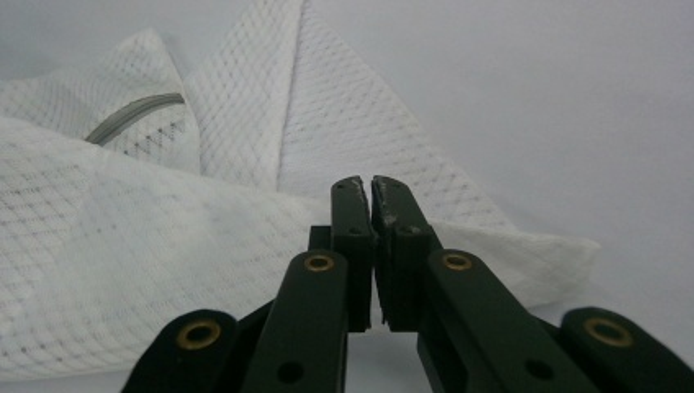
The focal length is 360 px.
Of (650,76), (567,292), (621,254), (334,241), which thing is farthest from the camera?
(650,76)

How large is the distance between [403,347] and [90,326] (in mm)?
122

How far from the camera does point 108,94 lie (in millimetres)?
219

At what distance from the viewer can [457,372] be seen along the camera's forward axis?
6.2 cm

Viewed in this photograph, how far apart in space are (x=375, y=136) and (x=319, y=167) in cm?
3.0

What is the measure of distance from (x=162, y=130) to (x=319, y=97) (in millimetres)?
90

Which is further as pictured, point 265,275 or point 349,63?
point 349,63

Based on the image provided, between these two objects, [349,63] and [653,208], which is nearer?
[653,208]

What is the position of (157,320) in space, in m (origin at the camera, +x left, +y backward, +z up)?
(0.071, -0.133, -0.047)

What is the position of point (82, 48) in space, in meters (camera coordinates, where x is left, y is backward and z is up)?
(0.185, -0.248, 0.104)

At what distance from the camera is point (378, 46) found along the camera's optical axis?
195 mm

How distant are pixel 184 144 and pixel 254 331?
0.507ft

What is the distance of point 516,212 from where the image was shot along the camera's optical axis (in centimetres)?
14.3

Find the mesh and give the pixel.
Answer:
[164, 262]

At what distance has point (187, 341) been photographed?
0.182ft

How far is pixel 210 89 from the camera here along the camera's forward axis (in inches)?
8.05

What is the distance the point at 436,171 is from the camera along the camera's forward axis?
0.16m

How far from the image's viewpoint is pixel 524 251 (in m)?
0.10

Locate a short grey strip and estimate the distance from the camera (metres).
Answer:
[135,112], 0.207 metres
